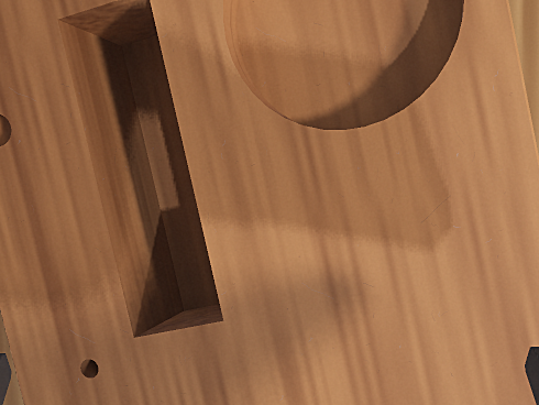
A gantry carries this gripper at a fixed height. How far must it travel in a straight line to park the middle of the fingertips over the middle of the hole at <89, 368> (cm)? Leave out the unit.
6
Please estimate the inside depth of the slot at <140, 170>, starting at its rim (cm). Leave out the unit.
3
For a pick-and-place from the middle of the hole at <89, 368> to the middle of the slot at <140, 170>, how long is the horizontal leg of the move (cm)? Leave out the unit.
5
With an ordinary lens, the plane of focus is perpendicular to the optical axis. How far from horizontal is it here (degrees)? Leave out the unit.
13
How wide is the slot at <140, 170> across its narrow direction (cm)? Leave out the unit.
2
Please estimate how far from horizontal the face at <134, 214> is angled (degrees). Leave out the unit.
90
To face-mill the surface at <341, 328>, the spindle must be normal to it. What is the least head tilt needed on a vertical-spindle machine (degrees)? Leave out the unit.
0
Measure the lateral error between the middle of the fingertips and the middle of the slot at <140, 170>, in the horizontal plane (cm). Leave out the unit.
5
